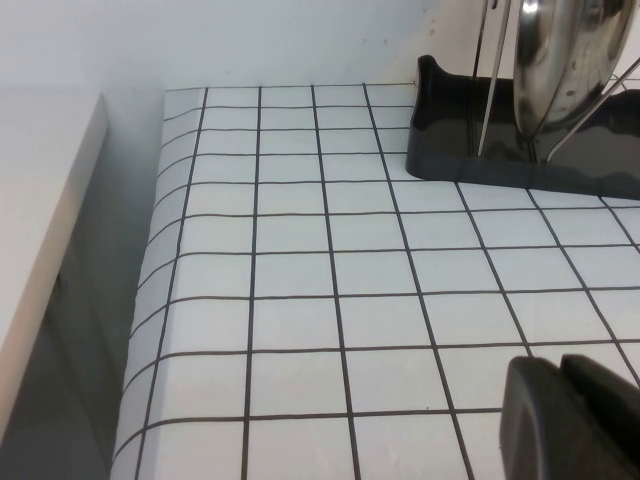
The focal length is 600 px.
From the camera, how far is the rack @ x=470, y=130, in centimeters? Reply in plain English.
Maybe 50.9 centimeters.
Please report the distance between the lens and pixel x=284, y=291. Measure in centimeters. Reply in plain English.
Depth: 34.8 centimeters.
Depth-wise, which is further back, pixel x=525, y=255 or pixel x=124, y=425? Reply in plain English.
Pixel x=525, y=255 is deeper.
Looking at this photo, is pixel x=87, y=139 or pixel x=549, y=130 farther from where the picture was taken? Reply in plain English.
That would be pixel x=87, y=139.
